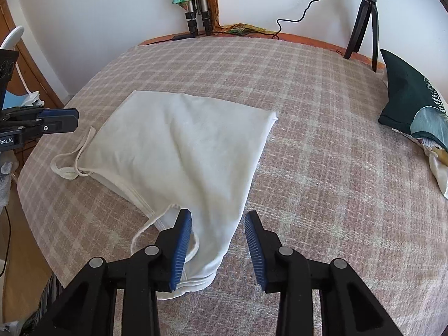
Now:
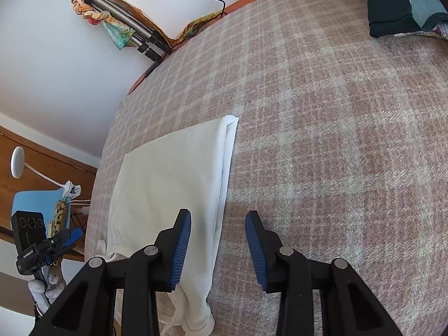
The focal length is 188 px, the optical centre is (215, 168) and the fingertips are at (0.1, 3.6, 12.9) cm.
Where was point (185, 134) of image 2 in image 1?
[229, 106]
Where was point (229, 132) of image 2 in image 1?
[268, 124]
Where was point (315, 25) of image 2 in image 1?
[345, 93]
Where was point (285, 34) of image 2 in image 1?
[323, 85]
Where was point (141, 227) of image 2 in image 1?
[151, 163]
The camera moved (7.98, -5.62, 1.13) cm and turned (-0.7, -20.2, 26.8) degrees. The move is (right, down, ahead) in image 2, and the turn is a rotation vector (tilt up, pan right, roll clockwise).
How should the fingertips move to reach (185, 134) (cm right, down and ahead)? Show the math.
In image 1: (229, 106)
Lens distortion: small
With the camera's turn undone = (229, 106) rotated by (0.7, 20.2, -26.8) degrees = (264, 84)
Disparity in x = 264 - 185 = 79 px
Pixels from centre = 264 - 215 = 49 px
Depth = (focal length × move right - pixels from centre × move ahead) / disparity = (188 × 7.98 - 49 × 1.13) / 79 = (1500.24 - 55.37) / 79 = 1444.87 / 79 = 18.3 cm
Right of the camera = (x - centre x) × depth / focal length = (185 - 215) × 18.3 / 188 = -2.9 cm
Down from the camera = (y - centre y) × depth / focal length = (134 - 168) × 18.3 / 188 = -3.3 cm
From the fingertips = (right, down, depth) - fingertips = (-2.9, -3.3, 18.3) - (0.1, 3.6, 12.9) = (-3.0, -6.9, 5.4) cm
Between the fingers? no
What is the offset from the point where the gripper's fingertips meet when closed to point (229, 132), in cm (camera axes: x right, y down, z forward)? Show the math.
In image 1: (268, 124)
Lens distortion: small
With the camera's turn undone = (268, 124) rotated by (0.7, 20.2, -26.8) degrees = (316, 75)
Disparity in x = 316 - 229 = 87 px
Pixels from centre = 316 - 215 = 101 px
Depth = (focal length × move right - pixels from centre × move ahead) / disparity = (188 × 7.98 - 101 × 1.13) / 87 = (1500.24 - 114.13) / 87 = 1386.11 / 87 = 15.9 cm
Right of the camera = (x - centre x) × depth / focal length = (229 - 215) × 15.9 / 188 = 1.2 cm
Down from the camera = (y - centre y) × depth / focal length = (132 - 168) × 15.9 / 188 = -3.0 cm
From the fingertips = (right, down, depth) - fingertips = (1.2, -3.0, 15.9) - (0.1, 3.6, 12.9) = (1.1, -6.6, 3.0) cm
Between the fingers? no
